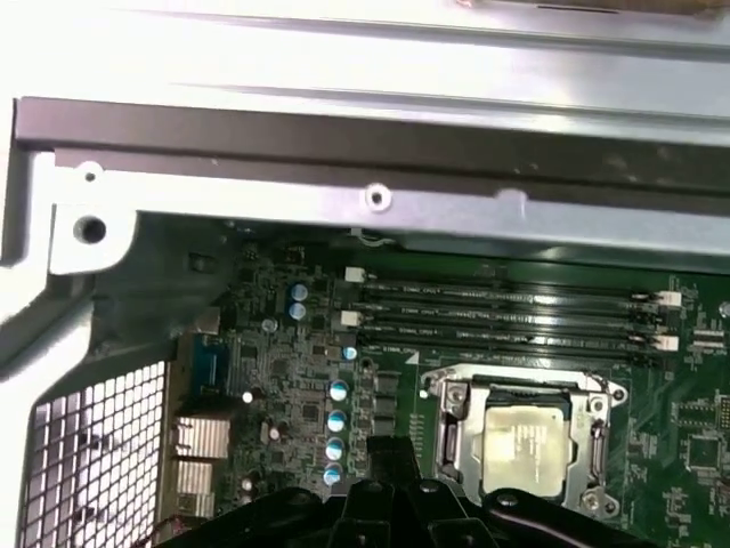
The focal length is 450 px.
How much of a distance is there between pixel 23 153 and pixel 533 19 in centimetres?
26.3

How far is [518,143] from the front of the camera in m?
0.075

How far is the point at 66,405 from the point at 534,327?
0.639 ft

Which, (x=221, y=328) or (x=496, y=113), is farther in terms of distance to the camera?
(x=496, y=113)

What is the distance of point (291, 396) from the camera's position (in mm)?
225

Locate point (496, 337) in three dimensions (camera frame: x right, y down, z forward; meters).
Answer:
(0.066, 0.029, 0.223)

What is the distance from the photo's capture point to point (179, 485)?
197 millimetres

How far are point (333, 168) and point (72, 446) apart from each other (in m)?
0.118

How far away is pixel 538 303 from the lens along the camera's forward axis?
0.733ft

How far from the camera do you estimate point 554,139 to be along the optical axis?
0.075m

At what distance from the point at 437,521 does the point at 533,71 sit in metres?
0.243

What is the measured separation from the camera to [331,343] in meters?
0.225

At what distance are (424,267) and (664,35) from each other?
192mm

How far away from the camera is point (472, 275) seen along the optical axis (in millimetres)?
224

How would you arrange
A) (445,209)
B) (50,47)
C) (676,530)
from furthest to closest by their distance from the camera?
(50,47), (676,530), (445,209)

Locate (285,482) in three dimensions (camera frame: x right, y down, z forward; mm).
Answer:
(-38, 101, 225)

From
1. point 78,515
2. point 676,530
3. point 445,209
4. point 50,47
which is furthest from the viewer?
point 50,47

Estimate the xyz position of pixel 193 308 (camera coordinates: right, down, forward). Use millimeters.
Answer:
(-60, 11, 160)

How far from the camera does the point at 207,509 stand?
0.209 meters

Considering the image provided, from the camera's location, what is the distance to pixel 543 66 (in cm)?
25.2

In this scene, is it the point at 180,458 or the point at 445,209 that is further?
the point at 180,458

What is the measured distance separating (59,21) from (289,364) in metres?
0.233

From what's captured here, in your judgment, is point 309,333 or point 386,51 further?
point 386,51
